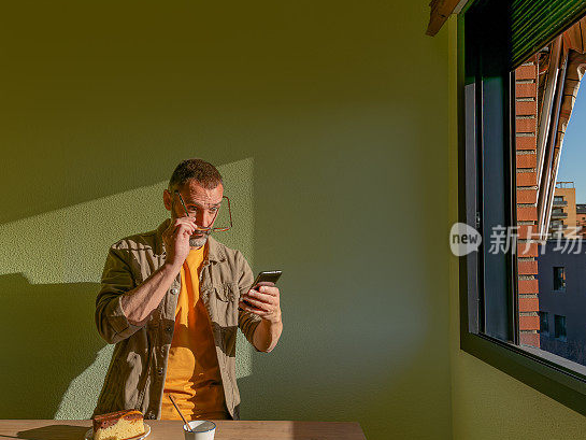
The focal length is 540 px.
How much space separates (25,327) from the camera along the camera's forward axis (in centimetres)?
240

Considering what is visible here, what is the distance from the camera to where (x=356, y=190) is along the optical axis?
244cm

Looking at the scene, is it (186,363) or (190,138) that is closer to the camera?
(186,363)

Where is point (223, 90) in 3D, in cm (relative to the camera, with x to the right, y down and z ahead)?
(-32, -59, 246)

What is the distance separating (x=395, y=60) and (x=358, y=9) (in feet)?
0.94

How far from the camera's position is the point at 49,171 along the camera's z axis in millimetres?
2429

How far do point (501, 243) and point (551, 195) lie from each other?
1.26ft

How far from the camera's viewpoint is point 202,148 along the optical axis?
244 centimetres

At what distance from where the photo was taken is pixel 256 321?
189 centimetres

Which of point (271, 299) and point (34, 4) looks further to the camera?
point (34, 4)

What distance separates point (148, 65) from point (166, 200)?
2.64 ft

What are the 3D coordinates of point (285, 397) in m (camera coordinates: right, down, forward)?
(-0.04, 0.80, 2.40)

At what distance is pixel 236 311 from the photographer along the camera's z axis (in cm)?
204

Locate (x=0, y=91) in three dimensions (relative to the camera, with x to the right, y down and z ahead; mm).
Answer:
(-1376, -602, 2455)

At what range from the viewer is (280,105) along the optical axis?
2.45 metres

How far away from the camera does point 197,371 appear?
6.26ft

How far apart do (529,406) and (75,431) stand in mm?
1350

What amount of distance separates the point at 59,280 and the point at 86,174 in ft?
1.66

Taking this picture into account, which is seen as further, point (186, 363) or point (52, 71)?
point (52, 71)

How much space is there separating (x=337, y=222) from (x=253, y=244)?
15.5 inches

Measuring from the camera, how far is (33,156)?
2.43 meters
